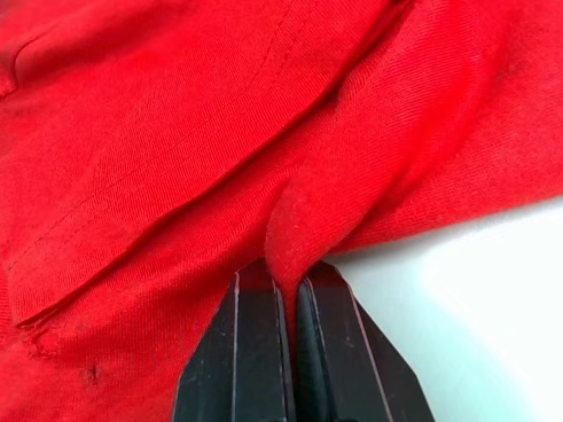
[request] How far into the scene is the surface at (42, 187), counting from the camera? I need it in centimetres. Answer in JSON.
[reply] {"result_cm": 12.4}
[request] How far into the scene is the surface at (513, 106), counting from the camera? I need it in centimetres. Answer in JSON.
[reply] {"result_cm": 8.8}
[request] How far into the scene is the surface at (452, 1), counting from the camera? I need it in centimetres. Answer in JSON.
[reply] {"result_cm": 9.2}
